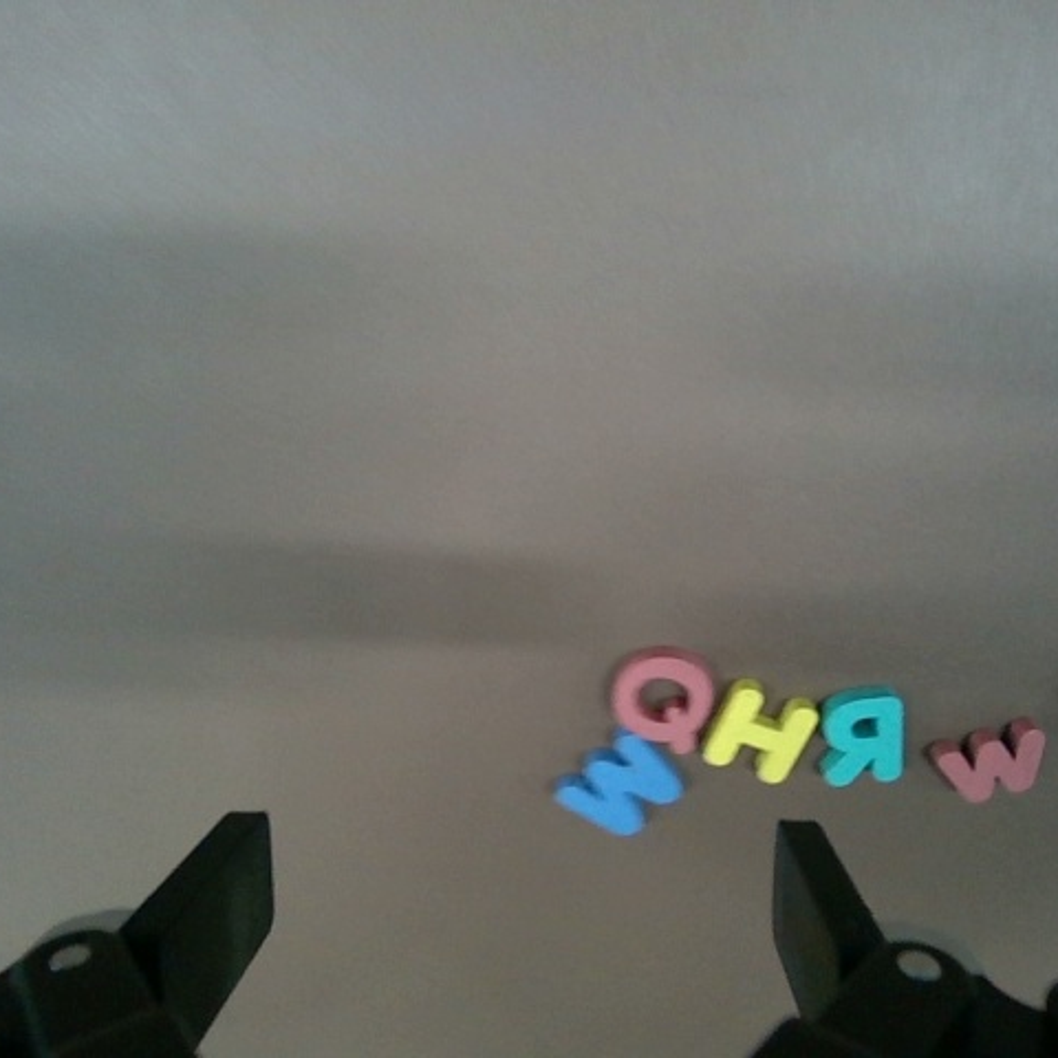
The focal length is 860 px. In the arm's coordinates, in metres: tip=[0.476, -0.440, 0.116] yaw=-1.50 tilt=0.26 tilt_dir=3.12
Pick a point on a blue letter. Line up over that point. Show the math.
Blue letter: pixel (622, 772)
Where the gripper would land: (553, 602)
Error right in the picture ≈ 0.023 m
Error up in the picture ≈ -0.063 m
Picture right, in the arm's axes = (cos(yaw), sin(yaw)) = (cos(-1.50), sin(-1.50)) = (0.071, -0.997)
Picture up, in the arm's axes = (-sin(yaw), cos(yaw)) = (0.997, 0.071)
Move = error right × picture right + error up × picture up = 0.023 × (0.071, -0.997) + (-0.063) × (0.997, 0.071) = (-0.061, -0.027) m
New position = tip + move = (0.476, -0.440) + (-0.061, -0.027) = (0.415, -0.467) m
Distance to move = √((-0.061)² + (-0.027)²) = 0.067 m
Lined up already (within 0.02 m)? 0.067 ≥ 0.02, so no
